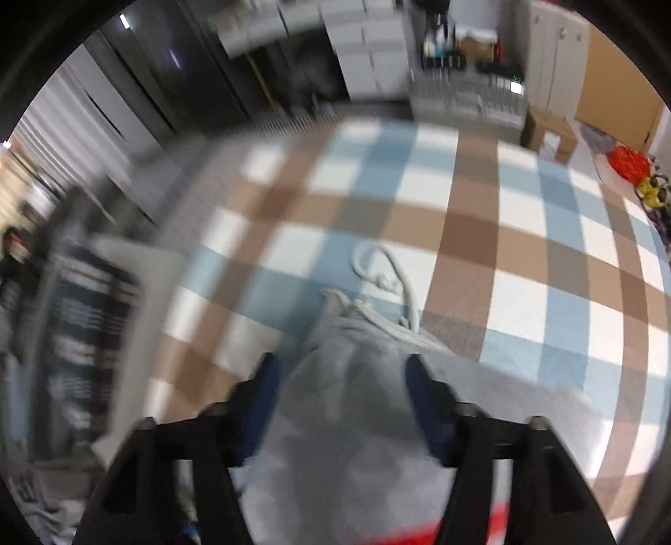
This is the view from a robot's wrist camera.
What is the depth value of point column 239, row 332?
From the lens, point column 239, row 332 is about 257 millimetres away.
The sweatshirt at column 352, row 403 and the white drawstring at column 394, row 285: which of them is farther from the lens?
Between the sweatshirt at column 352, row 403 and the white drawstring at column 394, row 285, the object deeper in the scene is the white drawstring.
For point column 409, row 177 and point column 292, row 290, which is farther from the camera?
Of the two, point column 409, row 177 and point column 292, row 290, the farther is point column 409, row 177.
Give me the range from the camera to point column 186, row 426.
The range from the camera to point column 186, row 426 is 65 millimetres.
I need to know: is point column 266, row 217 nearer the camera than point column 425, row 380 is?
no
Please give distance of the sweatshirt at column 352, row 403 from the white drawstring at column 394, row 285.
Measured in 3D, the distance from the sweatshirt at column 352, row 403 to the white drawstring at column 394, row 285 is 117 millimetres.
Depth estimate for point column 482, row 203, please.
Point column 482, row 203 lies at roughly 268 millimetres from the camera.
